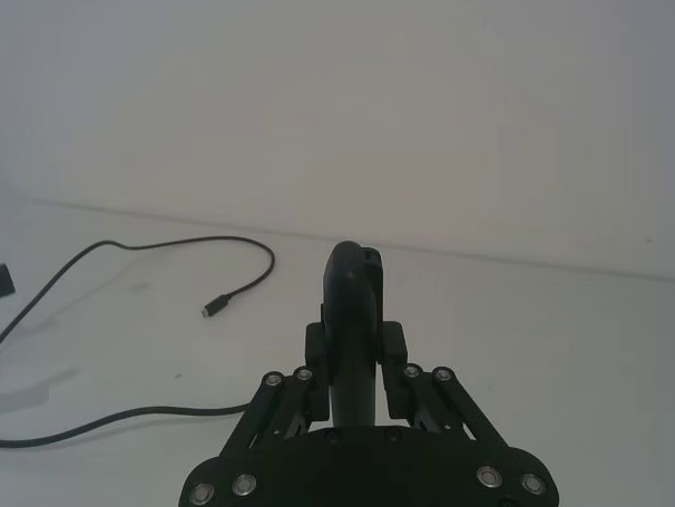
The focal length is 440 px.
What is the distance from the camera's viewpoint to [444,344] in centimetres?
46.0

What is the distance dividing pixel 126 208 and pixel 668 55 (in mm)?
798

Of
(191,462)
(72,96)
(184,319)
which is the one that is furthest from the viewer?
(72,96)

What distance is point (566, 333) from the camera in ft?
1.582

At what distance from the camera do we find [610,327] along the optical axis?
1.621 ft

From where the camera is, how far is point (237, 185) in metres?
0.683

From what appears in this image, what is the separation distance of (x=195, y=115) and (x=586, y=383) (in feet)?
1.973

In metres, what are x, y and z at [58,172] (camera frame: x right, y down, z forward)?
(-0.497, -0.145, 0.770)

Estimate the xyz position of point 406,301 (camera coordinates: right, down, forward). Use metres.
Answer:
(0.082, 0.057, 0.523)

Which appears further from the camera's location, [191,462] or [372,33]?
[372,33]

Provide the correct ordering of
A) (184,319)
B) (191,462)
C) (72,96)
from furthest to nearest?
(72,96) > (184,319) > (191,462)

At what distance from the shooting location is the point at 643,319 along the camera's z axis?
50.8cm

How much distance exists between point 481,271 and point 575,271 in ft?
0.420

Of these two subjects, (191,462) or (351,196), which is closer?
(191,462)

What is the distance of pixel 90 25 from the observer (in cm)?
61.8

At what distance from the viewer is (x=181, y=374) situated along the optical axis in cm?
41.6

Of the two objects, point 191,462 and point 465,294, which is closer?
point 191,462

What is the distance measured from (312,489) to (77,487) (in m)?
0.311

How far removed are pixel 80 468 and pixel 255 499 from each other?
31.5cm

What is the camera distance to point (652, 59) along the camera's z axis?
1.502 feet

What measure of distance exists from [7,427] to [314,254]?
376 mm

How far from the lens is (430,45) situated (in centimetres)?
51.1

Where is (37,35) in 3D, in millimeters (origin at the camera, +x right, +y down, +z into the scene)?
(-451, -329, 648)
